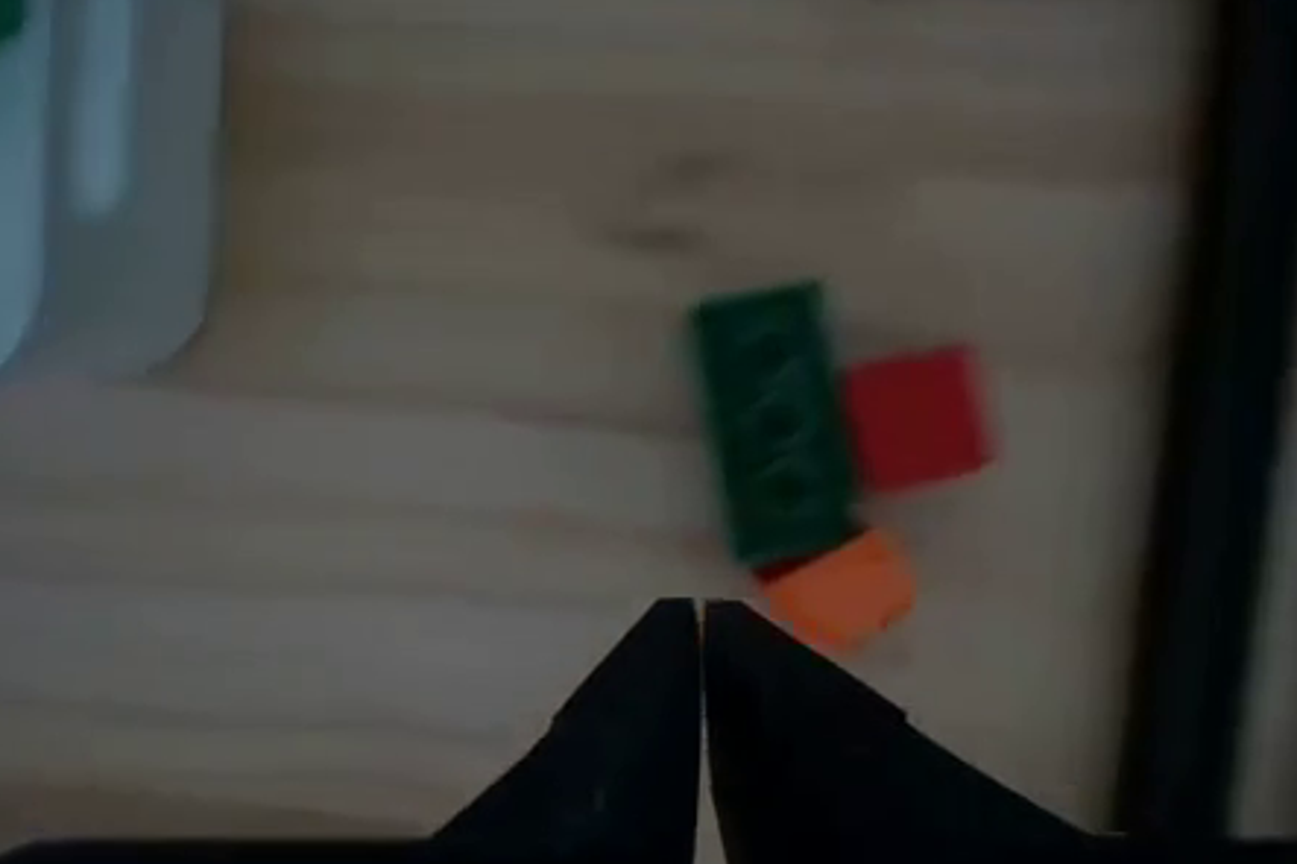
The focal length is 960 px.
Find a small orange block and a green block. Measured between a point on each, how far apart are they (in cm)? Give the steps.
Small orange block: pixel (844, 596), depth ≈ 22.4 cm
Green block: pixel (759, 332), depth ≈ 22.7 cm
Gap across the image ≈ 6.5 cm
Depth gap = 22.7 − 22.4 = 0.3 cm
Total distance = √(gap across the image² + depth gap²) = √(6.5² + 0.3²) = 6.5 cm
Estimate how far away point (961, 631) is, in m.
0.252
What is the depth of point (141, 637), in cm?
26.7
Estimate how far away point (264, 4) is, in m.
0.251
